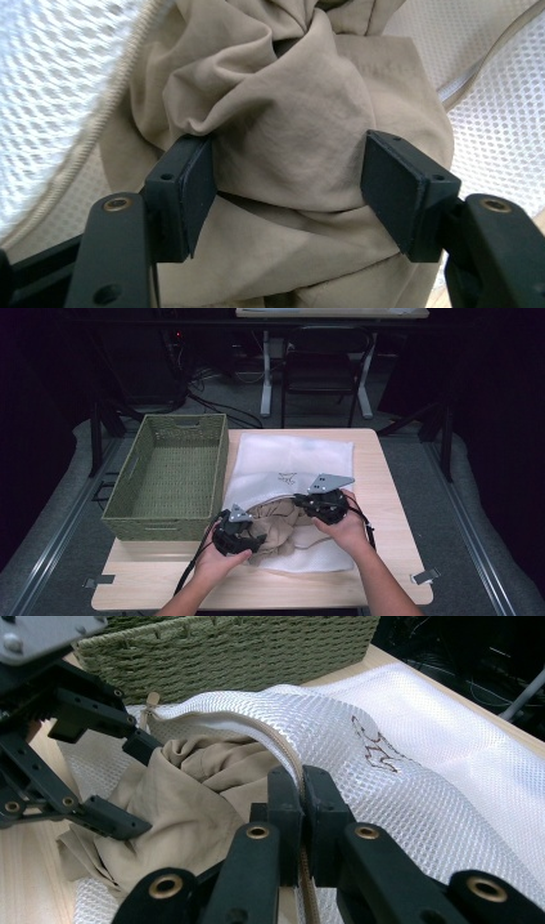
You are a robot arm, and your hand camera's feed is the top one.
For this image, determine the depth of the spot at (403, 33).
(A) 0.31 m
(B) 0.21 m
(C) 0.46 m
(D) 0.68 m
(B) 0.21 m
How far back from the lens is the spot at (315, 271)?
(A) 0.02 m
(B) 0.19 m
(C) 0.09 m
(D) 0.04 m
(C) 0.09 m
Need depth of the beige garment @ (290, 118) from the camera.
(A) 0.13 m
(B) 0.06 m
(C) 0.09 m
(C) 0.09 m
Say the depth of the spot at (431, 254).
(A) 0.04 m
(B) 0.01 m
(C) 0.02 m
(D) 0.08 m
(D) 0.08 m
Is the spot at (493, 172) less than 0.29 m out from the lens?
(A) Yes
(B) No
(A) Yes
0.05 m — is the spot at (467, 268) closer than that to the camera?
(A) Yes
(B) No
(B) No
Is the distance from the camera to the spot at (417, 120) smaller than the distance from the camera to the spot at (445, 82)?
(A) Yes
(B) No
(A) Yes
